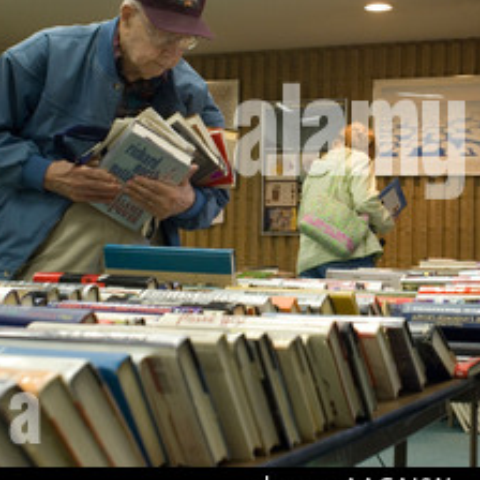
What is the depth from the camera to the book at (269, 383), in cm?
115.1
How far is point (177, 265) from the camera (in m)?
2.246
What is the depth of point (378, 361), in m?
1.443
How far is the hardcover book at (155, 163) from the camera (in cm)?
231.2
